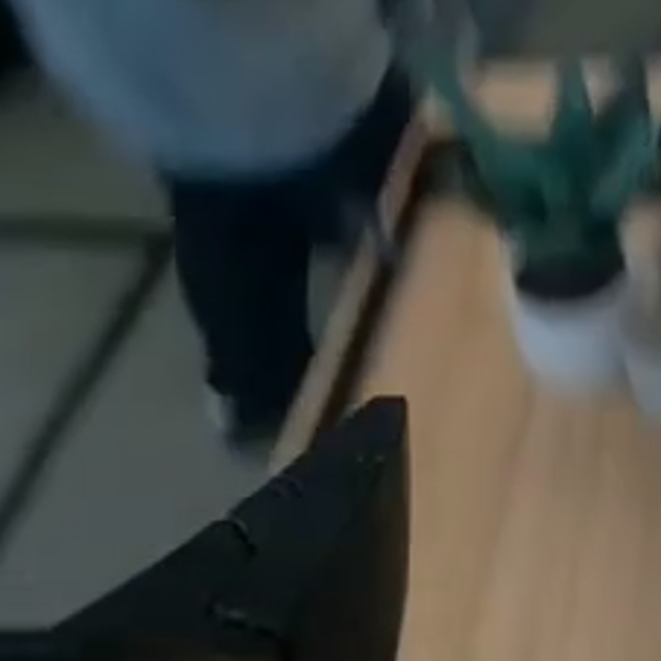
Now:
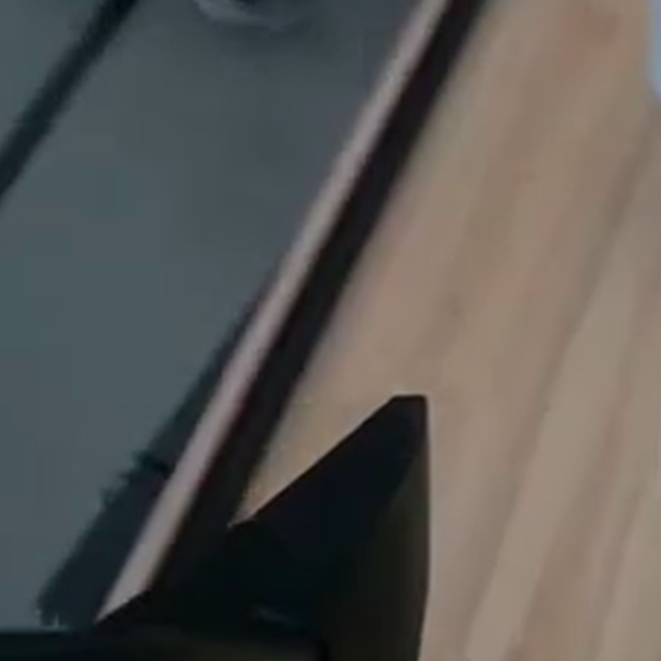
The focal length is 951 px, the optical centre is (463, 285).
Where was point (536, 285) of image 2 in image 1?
[451, 536]
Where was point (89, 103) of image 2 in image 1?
[73, 455]
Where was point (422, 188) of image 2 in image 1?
hidden
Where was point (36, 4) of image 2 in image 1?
[20, 372]
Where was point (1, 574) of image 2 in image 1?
out of view
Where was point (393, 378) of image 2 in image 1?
hidden
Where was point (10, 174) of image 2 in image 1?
[1, 535]
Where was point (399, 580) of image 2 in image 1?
on the gripper
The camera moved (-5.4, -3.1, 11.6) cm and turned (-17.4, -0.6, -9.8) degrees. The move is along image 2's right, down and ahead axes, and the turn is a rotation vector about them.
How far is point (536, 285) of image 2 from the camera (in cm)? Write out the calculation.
Match in image 1: (451, 536)
Lens distortion: small
Corrected for the turn = (451, 536) rotated by (17.4, 0.6, 9.8) degrees = (444, 238)
Disparity in x = 444 - 536 = -92 px
Pixels from centre = 444 - 463 = -19 px
Depth = (focal length * move right - pixels from centre * move ahead) / disparity = (951 * (-5.4) - (-19) * 11.6) / (-92) = (-5135.4 - (-220.4)) / (-92) = -4915 / (-92) = 53.4 cm
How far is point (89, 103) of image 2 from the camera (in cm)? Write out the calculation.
Match in image 1: (73, 455)
Lens distortion: small
Corrected for the turn = (73, 455) rotated by (17.4, 0.6, 9.8) degrees = (85, 97)
Disparity in y = 97 - 103 = -6 px, too small to triangulate
Depth by eye ≈ 182.6 cm
